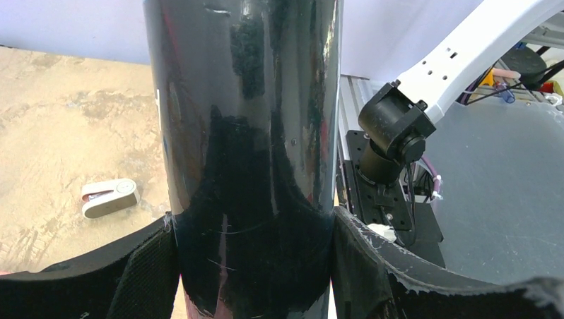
extra camera distance pixel (119, 12) compared to pixel (516, 190) = 3.4 inches.
distance pixel (481, 33) to pixel (358, 75) = 14.4 inches.
viewer distance to pixel (358, 75) = 27.3 inches.
pixel (316, 48) / pixel (516, 190) distance = 22.6 inches.
pixel (481, 33) depth = 13.2 inches.
pixel (316, 48) observed depth = 3.4 inches.
